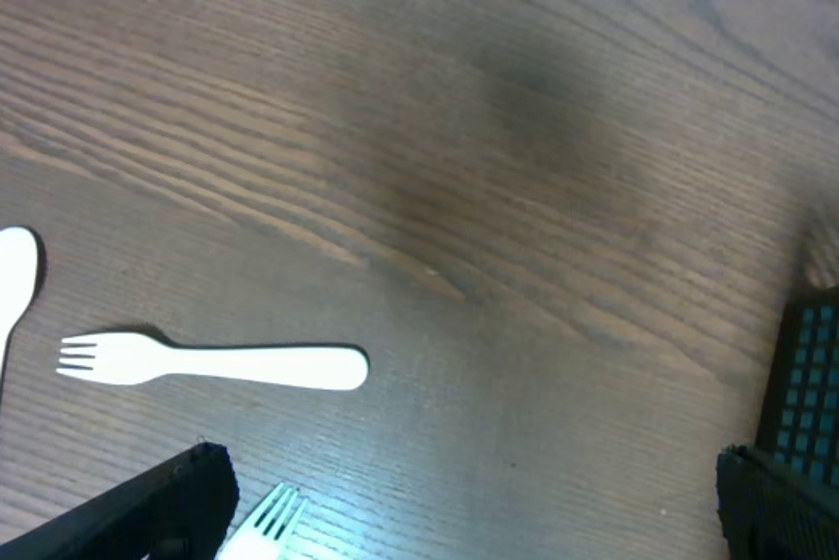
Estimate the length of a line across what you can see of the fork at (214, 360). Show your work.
Physical size ≈ 16.1 cm
Edge pixels: (60, 357), (367, 364)
Apparent size = sqrt((367 - 60)^2 + (364 - 357)^2) = 307 px
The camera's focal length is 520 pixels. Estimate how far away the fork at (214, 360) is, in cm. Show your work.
Depth = focal length * physical size / apparent size = 520 * 16.1 / 307 = 27.3 cm
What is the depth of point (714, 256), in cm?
32.8
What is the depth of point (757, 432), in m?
0.32
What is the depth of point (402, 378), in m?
0.29
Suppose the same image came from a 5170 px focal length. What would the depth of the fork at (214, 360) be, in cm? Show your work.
Depth = focal length * physical size / apparent size = 5170 * 16.1 / 307 = 271.1 cm
